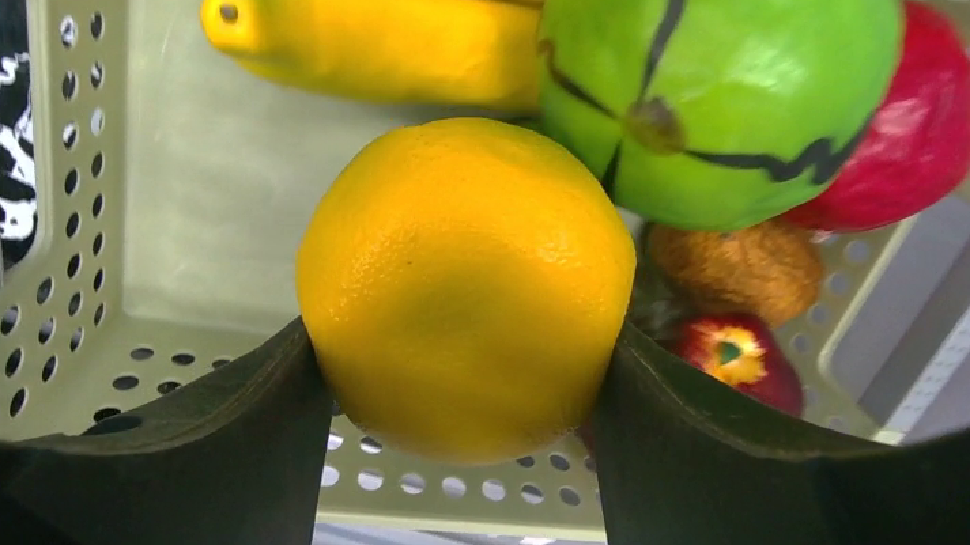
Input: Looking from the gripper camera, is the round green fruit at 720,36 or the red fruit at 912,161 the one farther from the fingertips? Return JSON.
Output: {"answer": "red fruit"}
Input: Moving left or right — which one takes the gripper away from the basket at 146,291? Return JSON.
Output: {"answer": "right"}
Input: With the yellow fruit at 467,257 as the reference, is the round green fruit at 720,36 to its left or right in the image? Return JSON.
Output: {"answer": "right"}
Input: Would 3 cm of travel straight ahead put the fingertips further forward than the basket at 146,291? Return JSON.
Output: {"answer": false}
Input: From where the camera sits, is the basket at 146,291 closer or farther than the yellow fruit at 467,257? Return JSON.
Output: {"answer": "farther"}
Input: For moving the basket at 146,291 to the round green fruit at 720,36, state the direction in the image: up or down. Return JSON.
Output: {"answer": "up"}
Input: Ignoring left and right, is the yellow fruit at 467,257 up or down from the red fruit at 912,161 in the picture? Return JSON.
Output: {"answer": "down"}
